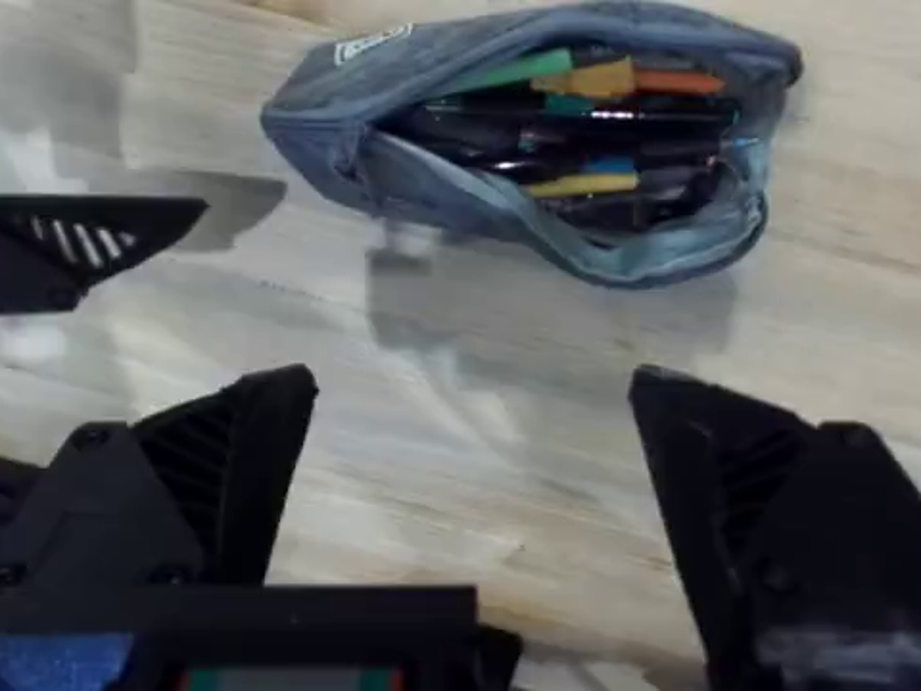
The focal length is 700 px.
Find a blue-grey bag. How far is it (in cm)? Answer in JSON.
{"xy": [421, 162], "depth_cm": 28.5}
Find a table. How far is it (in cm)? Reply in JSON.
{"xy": [918, 288], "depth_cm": 36.6}
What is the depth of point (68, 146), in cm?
37.9
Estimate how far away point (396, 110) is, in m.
0.27
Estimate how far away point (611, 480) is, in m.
0.41
